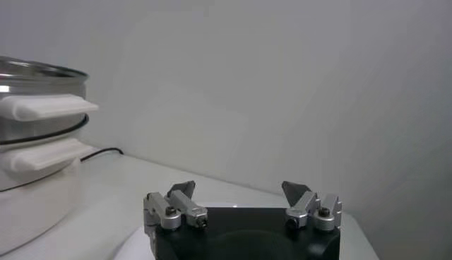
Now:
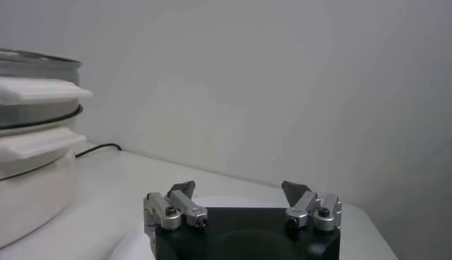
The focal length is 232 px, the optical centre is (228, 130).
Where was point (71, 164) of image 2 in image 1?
[77, 171]
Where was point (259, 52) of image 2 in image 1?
[257, 64]
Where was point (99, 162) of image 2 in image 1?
[102, 166]
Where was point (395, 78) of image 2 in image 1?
[386, 92]
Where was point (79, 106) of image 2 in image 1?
[85, 116]
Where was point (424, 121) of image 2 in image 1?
[413, 134]
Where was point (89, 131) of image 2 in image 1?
[92, 135]
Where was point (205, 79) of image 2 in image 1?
[205, 88]
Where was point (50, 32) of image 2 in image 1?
[56, 39]
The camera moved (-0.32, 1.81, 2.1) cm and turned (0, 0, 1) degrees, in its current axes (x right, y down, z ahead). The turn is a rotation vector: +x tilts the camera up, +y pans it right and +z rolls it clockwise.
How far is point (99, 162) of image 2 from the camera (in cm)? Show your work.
Match in image 1: (102, 166)
Lens distortion: small
Without the rotation = (102, 166) rotated by (0, 0, -1) degrees = (103, 168)
Parallax in y = 168 − 162 = 6 px, too small to triangulate
Estimated depth ≈ 51.6 cm
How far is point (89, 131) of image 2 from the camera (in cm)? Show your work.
Match in image 1: (92, 135)
Lens distortion: small
Without the rotation = (92, 135) rotated by (0, 0, -1) degrees = (92, 137)
Parallax in y = 137 − 131 = 6 px, too small to triangulate
Estimated depth ≈ 62.3 cm
